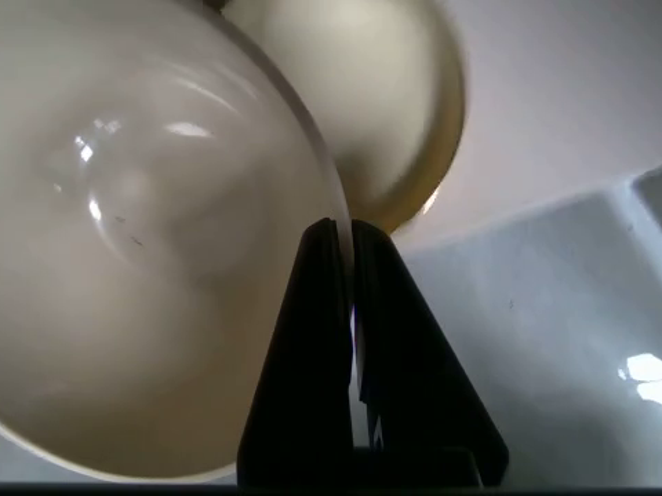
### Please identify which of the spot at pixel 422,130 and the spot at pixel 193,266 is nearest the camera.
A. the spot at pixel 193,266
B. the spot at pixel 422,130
A

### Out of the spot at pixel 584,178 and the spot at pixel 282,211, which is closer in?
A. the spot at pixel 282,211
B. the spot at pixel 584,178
A

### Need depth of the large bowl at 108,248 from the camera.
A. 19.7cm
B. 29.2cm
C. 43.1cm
A

